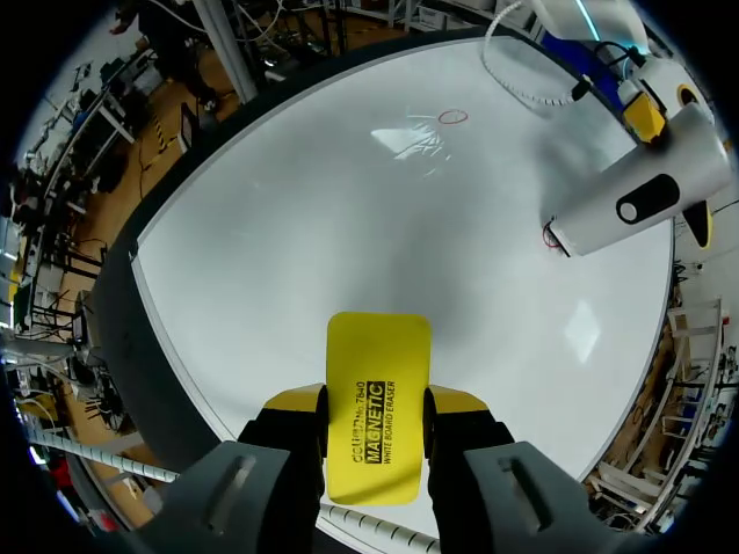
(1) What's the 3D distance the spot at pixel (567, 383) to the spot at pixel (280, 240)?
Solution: About 29.1 cm apart.
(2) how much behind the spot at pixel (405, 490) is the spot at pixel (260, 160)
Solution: Roughly 12.8 cm.
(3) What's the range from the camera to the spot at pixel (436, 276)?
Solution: It's 18.1 cm away.
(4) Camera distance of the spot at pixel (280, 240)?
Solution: I'd estimate 19.0 cm.
